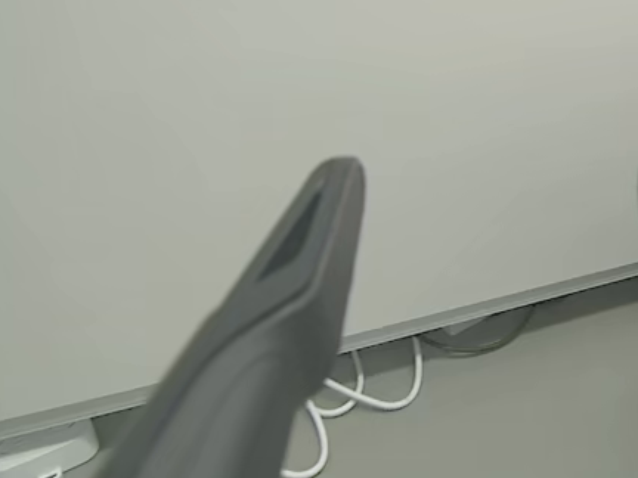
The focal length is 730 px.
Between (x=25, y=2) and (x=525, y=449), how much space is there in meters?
0.59

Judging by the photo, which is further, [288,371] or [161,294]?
[161,294]

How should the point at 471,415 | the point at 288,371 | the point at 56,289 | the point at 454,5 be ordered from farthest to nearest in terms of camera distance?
the point at 471,415, the point at 56,289, the point at 454,5, the point at 288,371

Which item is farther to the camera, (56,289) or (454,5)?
(56,289)

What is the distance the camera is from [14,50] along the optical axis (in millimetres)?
591

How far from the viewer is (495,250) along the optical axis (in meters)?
0.77

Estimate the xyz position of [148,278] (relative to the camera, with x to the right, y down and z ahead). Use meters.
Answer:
(-0.144, 0.031, 0.714)

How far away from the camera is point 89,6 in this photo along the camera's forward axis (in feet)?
1.91

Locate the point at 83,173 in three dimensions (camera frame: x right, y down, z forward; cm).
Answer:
(-18.4, -5.6, 65.2)

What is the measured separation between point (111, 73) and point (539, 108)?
0.38m

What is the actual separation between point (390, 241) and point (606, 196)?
24.7cm

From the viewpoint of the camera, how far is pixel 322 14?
1.990 ft

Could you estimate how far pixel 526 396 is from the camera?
79.0cm

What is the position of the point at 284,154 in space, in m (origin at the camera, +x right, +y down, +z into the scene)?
(-0.029, -0.076, 0.670)

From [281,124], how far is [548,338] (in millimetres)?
424

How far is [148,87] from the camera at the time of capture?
2.037ft

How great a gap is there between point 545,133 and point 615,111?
82 millimetres

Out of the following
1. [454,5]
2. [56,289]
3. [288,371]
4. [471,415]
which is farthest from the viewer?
[471,415]

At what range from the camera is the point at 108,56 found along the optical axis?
603mm

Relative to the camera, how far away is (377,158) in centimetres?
68.3

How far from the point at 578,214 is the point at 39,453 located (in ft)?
1.89

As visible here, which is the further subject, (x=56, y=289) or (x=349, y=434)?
(x=349, y=434)

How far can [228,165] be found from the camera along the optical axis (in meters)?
0.67
